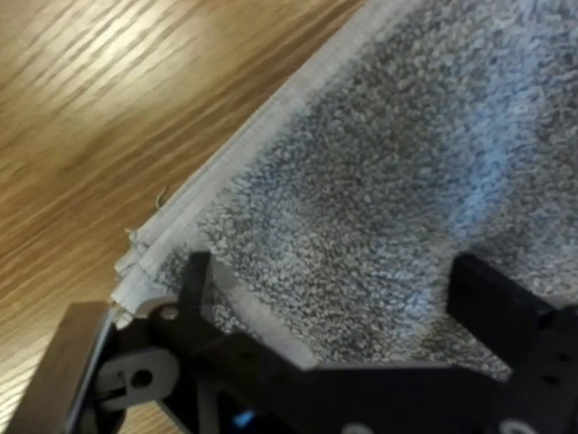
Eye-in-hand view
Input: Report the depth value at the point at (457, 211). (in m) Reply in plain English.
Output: From the lens, the point at (457, 211) is about 0.160 m away.
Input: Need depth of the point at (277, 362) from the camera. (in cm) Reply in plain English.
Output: The point at (277, 362) has a depth from the camera of 8.8 cm.
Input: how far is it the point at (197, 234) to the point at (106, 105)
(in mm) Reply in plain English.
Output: As the crow flies, the point at (197, 234) to the point at (106, 105) is 58 mm.
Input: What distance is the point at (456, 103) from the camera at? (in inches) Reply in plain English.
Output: Along the camera's viewing axis, the point at (456, 103) is 5.9 in out.
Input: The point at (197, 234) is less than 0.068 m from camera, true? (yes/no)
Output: no
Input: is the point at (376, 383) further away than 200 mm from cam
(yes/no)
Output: no
